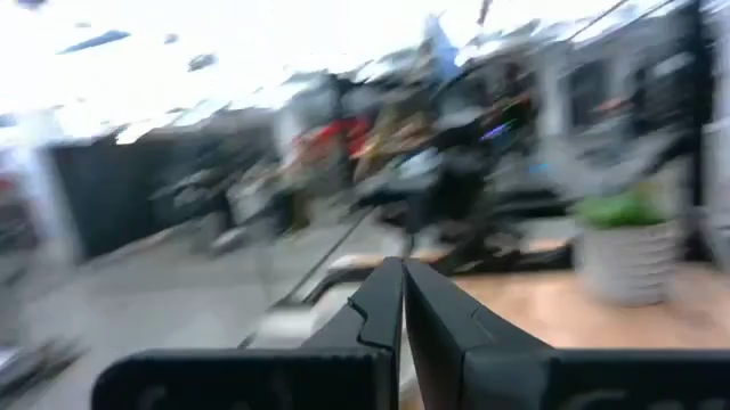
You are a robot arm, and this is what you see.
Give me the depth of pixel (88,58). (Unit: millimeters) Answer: 3775
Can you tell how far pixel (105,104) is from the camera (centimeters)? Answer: 392.8
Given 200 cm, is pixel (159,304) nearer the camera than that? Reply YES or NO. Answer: NO
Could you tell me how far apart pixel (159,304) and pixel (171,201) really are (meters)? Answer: 1.776
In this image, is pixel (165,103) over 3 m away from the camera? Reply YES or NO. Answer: YES
